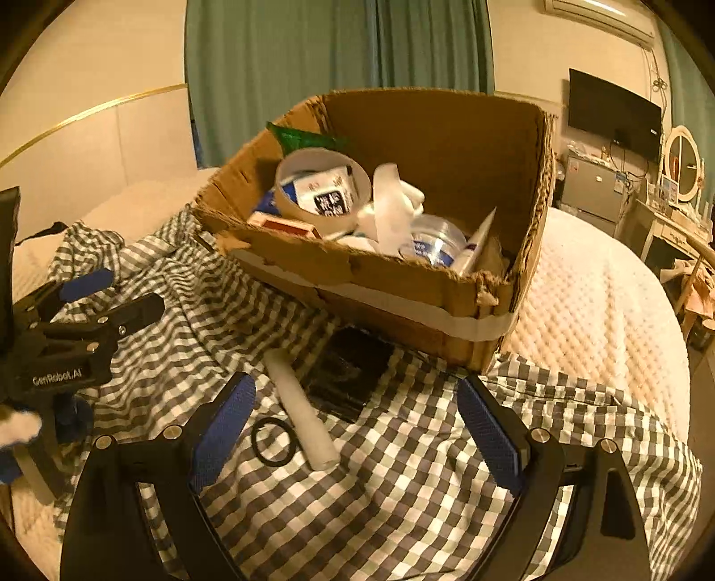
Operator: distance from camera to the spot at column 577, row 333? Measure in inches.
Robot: ~7.7 inches
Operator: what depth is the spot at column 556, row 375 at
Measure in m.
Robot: ~0.180 metres
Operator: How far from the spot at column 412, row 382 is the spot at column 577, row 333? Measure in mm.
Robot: ~166 millimetres
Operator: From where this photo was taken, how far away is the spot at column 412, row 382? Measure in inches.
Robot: ~9.0 inches
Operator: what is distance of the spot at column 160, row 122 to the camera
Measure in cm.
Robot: ~72.3 centimetres
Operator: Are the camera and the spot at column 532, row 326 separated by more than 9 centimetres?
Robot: yes
